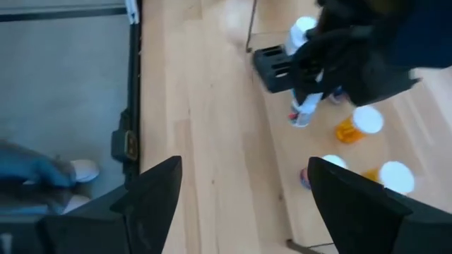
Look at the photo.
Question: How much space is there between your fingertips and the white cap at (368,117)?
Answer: That's about 31.3 centimeters.

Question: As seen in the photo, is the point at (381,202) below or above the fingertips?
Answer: The point at (381,202) appears below the fingertips in the photo.

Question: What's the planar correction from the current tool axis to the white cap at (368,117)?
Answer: The gripper should go 20.5 centimeters to the right and 5.2 centimeters down.

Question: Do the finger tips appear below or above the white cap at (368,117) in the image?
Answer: In the image, the finger tips are below the white cap at (368,117).

